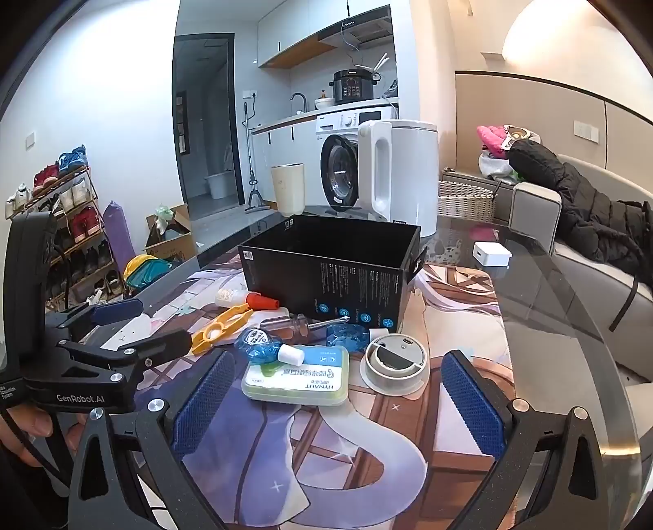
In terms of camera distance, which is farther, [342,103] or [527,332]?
[342,103]

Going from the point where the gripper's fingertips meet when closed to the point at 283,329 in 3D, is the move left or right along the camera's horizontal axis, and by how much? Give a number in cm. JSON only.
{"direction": "left", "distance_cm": 4.9}

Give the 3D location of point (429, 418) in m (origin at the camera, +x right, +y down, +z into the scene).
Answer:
(0.065, 0.098, 0.152)

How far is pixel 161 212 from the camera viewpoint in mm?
1200

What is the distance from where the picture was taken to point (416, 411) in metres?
0.16

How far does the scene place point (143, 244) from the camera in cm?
136.2

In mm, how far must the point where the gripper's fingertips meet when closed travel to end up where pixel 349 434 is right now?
70

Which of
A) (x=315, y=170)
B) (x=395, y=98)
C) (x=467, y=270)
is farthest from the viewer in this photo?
(x=315, y=170)

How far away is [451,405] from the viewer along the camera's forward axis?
0.16 meters

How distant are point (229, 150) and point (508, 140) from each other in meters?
3.68

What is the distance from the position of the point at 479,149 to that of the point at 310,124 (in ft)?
3.86

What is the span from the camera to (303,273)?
0.23 meters

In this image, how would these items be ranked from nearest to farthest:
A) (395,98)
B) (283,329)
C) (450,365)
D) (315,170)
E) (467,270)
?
1. (450,365)
2. (283,329)
3. (467,270)
4. (395,98)
5. (315,170)

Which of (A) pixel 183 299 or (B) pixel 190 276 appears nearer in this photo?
(A) pixel 183 299

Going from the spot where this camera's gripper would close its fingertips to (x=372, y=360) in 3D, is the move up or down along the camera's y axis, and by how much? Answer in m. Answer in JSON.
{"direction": "down", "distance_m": 0.025}

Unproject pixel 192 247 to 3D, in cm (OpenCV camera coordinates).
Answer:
(-89.4, -21.8, 134.2)

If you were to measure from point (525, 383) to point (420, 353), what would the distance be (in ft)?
0.35

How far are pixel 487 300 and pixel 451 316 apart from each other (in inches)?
2.53

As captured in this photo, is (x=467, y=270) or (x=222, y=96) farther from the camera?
(x=222, y=96)

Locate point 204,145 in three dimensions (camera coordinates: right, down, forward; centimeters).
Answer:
(-244.2, -251.0, 359.0)

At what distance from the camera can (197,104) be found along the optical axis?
3.12 m

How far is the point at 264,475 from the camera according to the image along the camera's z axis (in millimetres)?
120

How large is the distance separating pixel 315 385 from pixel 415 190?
375 mm

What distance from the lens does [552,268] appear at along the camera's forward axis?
1.106 ft

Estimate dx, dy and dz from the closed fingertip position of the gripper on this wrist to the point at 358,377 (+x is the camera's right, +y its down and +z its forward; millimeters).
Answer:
(15, 40, 63)

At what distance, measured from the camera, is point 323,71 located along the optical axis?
176.6cm

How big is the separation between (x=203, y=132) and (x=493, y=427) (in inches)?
199.61
